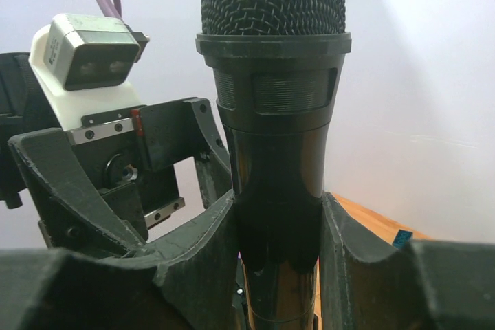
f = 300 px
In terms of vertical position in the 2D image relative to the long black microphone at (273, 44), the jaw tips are further down.
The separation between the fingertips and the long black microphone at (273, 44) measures 9 cm.
